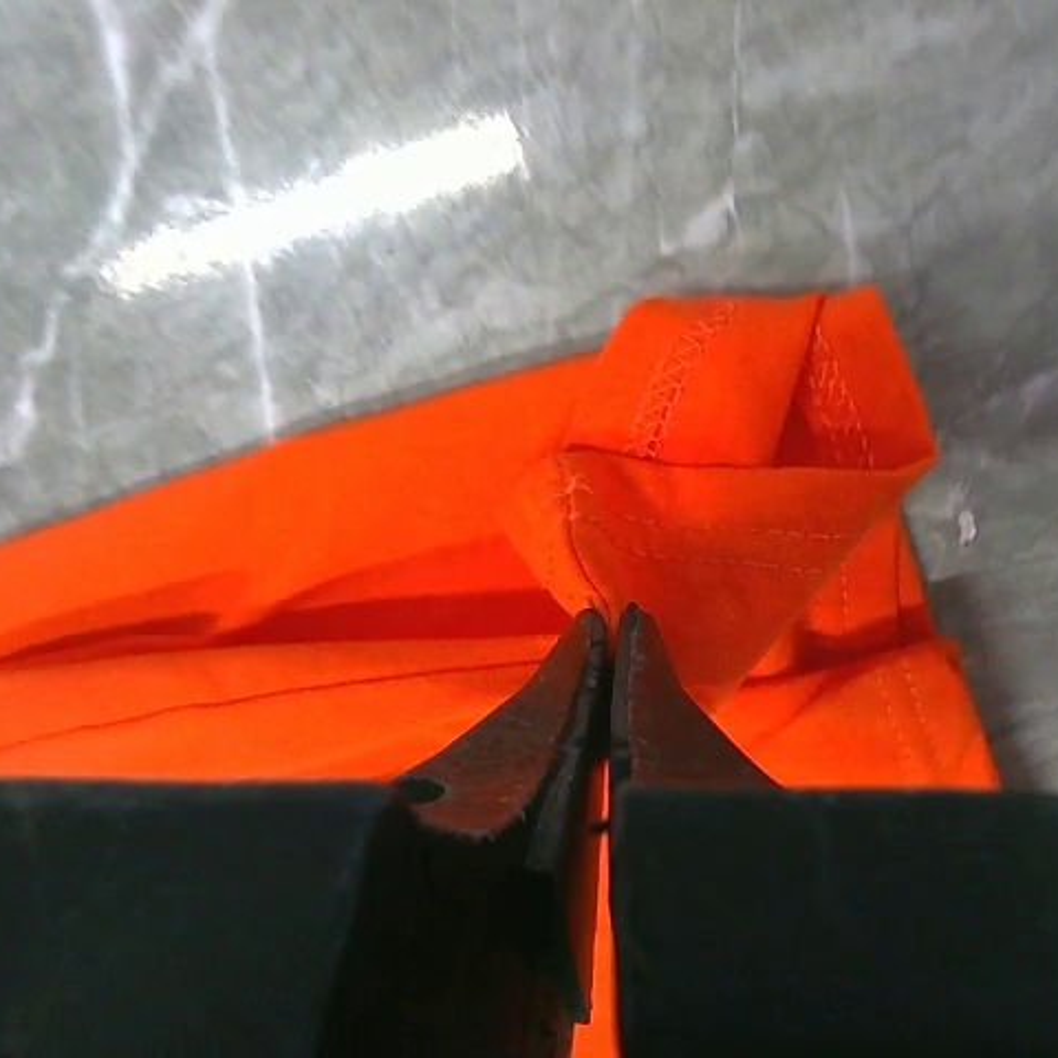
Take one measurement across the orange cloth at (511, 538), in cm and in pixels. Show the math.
True size ≈ 21.0 cm
Edges: (13, 541), (903, 537)
Size in the image = √((903 - 13)² + (541 - 537)²) = 890 px
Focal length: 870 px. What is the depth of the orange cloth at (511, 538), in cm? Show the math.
Depth = focal length · true size / size in the image = 870 · 21.0 / 890 = 20.5 cm
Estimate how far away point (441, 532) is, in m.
0.19
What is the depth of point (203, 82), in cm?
16.4
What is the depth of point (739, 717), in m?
0.19
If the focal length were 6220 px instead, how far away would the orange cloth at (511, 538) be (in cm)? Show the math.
Depth = focal length · true size / size in the image = 6220 · 21.0 / 890 = 146.8 cm
